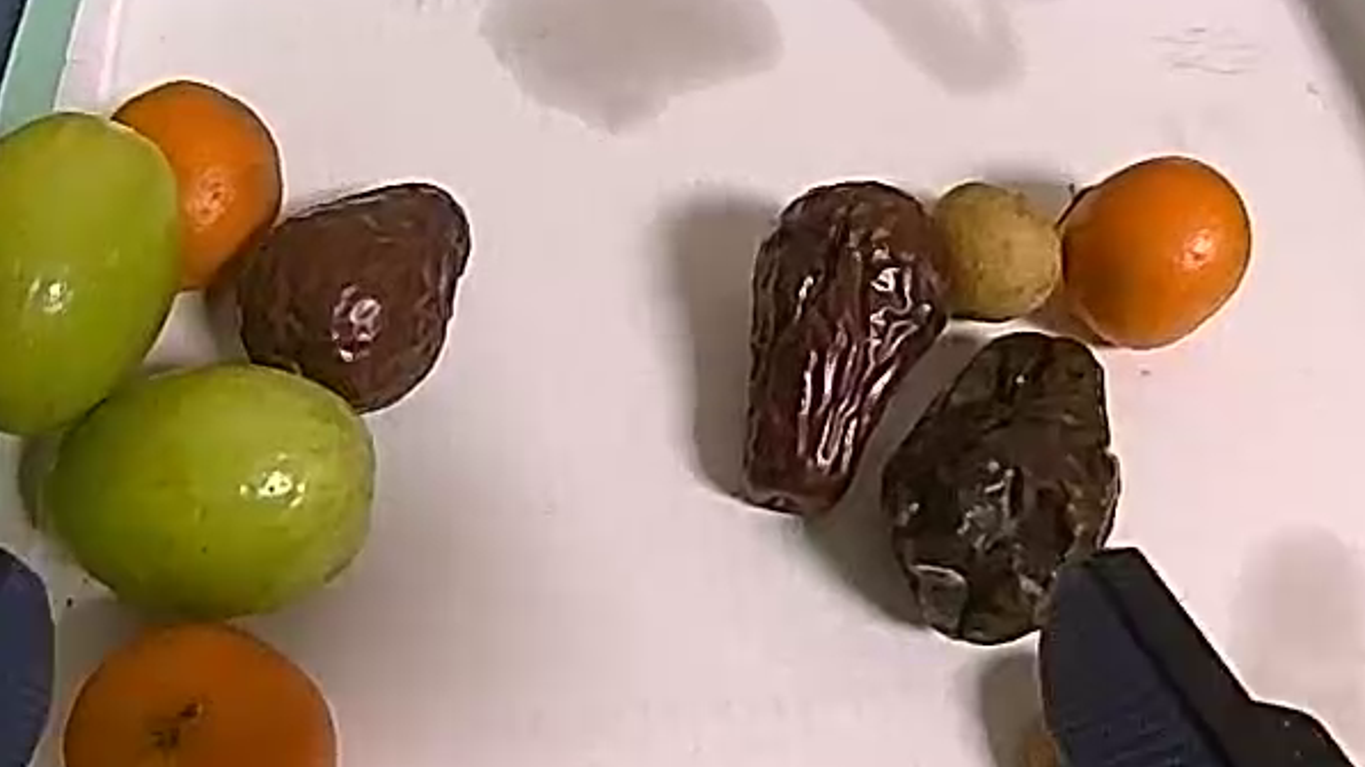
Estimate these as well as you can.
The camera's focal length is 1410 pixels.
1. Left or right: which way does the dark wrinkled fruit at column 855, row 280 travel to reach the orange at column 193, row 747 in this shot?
left
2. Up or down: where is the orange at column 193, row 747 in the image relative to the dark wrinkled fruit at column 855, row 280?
down
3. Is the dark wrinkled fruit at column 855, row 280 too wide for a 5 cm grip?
no
